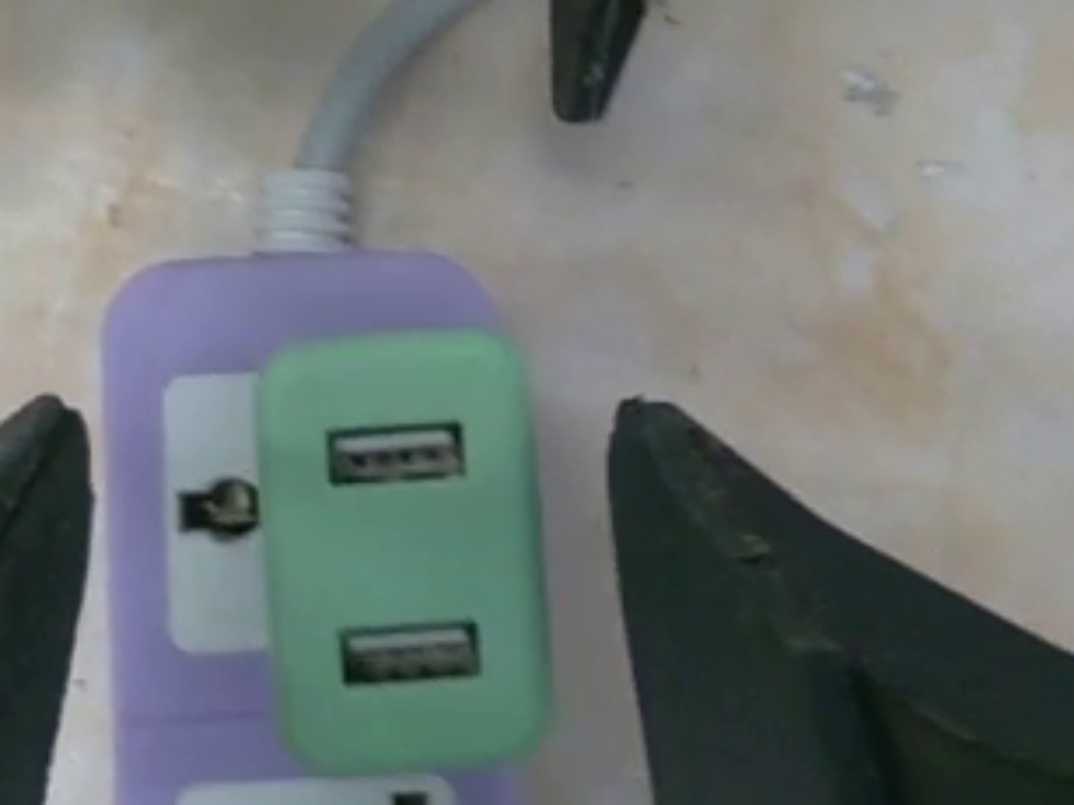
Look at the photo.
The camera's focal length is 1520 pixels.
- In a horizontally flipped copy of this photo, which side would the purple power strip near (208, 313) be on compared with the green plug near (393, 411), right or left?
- right
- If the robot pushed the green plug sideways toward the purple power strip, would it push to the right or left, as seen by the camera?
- left
